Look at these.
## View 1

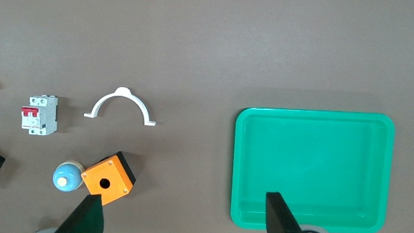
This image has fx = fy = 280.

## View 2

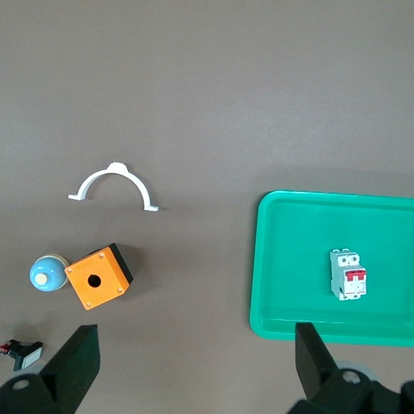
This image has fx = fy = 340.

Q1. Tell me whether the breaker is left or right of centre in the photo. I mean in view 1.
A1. Left.

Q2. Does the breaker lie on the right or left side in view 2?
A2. Right.

